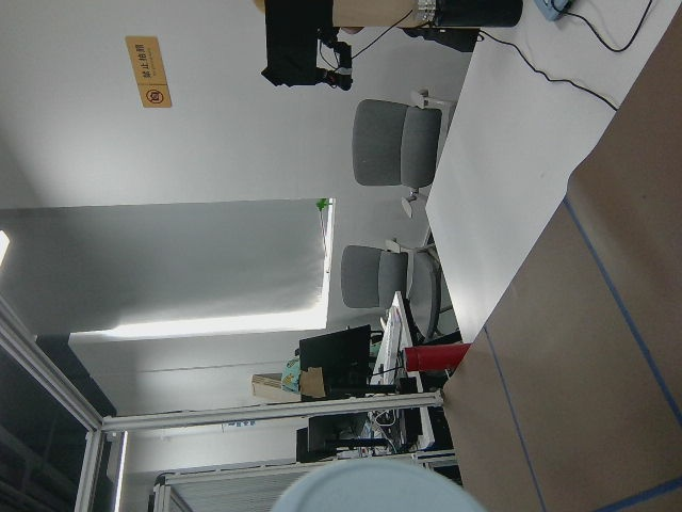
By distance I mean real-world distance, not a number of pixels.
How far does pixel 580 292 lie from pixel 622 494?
27.3 cm

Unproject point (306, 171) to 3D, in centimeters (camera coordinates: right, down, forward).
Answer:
(-23.4, -54.3, 321.6)

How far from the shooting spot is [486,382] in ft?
3.536

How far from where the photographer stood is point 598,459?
2.302 ft

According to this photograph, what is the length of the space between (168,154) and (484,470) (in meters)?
2.555

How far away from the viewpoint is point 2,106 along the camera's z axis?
8.531 ft

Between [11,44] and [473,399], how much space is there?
2.633 meters

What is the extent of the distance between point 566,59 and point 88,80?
8.028 feet

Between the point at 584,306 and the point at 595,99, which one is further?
the point at 595,99

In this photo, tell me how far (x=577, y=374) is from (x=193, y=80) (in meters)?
2.469

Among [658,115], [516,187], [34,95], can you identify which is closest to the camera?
[658,115]

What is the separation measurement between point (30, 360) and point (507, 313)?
907 millimetres

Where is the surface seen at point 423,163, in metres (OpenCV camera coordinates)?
(0.405, -0.451, 2.454)

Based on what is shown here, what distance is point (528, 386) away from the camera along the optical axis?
2.939 ft

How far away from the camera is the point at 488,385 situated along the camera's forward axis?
1066 mm

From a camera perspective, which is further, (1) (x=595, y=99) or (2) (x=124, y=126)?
(2) (x=124, y=126)

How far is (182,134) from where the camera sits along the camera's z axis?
2877 mm

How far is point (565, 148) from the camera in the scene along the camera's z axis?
0.920 meters

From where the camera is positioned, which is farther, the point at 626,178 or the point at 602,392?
the point at 602,392

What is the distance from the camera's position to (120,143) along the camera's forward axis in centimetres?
287.0

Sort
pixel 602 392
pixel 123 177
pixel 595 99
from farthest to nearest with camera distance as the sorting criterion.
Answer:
pixel 123 177, pixel 595 99, pixel 602 392

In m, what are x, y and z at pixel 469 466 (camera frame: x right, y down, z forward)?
(0.311, 0.519, 1.203)

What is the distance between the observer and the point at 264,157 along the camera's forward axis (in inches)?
121.19
